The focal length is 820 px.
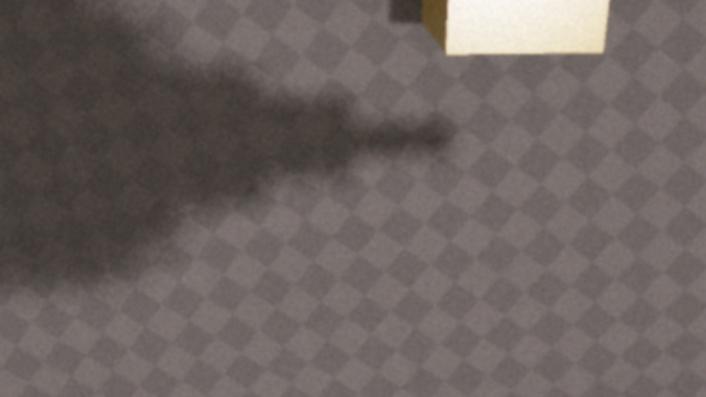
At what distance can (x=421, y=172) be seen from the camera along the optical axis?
0.730 ft

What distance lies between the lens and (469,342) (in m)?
0.24

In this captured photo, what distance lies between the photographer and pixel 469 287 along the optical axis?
0.24m

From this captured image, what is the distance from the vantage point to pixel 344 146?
21.9 cm

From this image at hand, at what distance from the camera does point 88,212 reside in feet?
0.73

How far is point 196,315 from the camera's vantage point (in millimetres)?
235

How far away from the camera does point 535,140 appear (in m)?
0.22

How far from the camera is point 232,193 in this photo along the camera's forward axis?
0.22 m

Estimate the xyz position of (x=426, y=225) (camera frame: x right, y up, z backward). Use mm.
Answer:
(20, -8, -228)

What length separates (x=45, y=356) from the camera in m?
0.24
